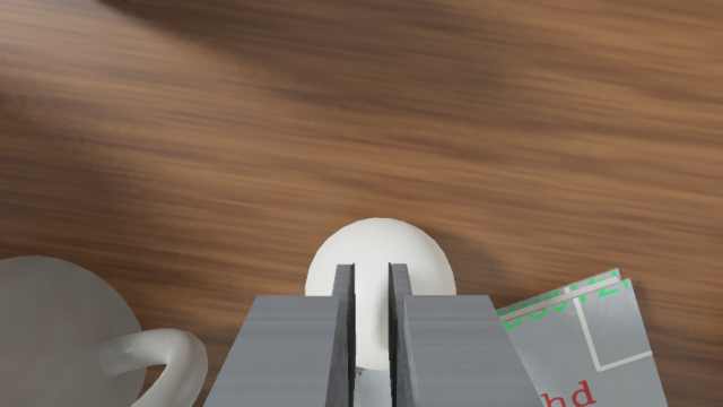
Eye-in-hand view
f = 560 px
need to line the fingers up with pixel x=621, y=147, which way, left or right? right
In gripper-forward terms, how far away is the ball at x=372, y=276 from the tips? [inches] 0.5 inches
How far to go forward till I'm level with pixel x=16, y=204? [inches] 2.0 inches
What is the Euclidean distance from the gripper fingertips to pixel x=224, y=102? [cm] 7.8 centimeters
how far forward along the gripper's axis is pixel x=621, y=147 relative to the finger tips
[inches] 2.0 inches
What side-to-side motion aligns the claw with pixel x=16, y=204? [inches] left: 4.3 inches
